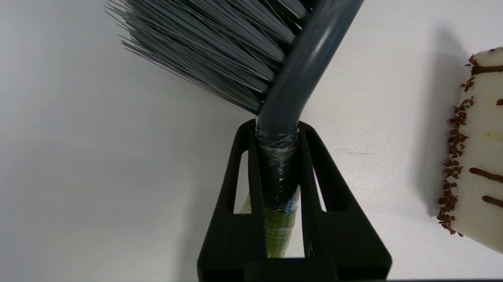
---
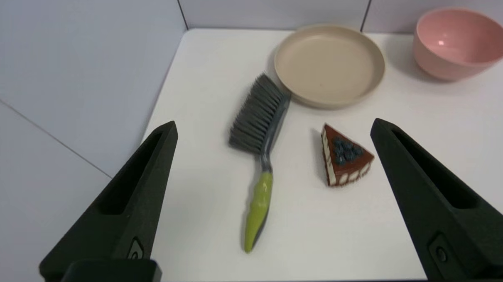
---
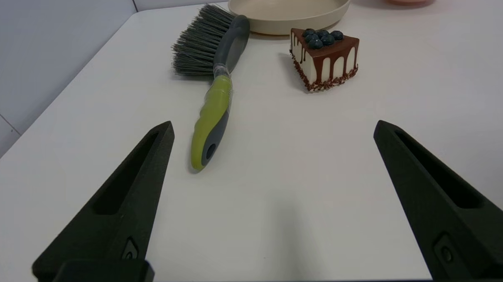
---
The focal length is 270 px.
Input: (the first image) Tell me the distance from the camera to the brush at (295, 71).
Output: Around 97 mm.
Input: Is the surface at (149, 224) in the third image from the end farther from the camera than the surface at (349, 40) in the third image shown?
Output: No.
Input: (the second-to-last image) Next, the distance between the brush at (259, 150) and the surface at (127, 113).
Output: Around 231 mm.
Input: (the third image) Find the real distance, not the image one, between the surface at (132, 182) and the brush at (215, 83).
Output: Around 211 mm.
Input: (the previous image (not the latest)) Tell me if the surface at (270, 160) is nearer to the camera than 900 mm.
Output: Yes.
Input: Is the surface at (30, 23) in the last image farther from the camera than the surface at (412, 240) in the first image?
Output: Yes.
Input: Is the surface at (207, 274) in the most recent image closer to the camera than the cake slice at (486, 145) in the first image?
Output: No.
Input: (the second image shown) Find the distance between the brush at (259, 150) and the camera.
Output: Around 435 mm.
